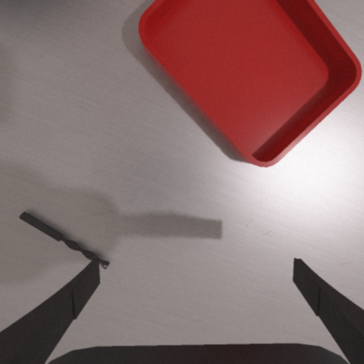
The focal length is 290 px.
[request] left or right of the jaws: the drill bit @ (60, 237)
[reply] Left.
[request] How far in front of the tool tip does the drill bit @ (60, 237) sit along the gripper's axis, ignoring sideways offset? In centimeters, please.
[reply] 3.9 centimeters.
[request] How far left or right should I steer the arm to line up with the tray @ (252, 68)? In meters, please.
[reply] 0.033 meters right.
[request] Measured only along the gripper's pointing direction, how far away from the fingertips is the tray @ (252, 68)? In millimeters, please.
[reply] 48 millimeters.
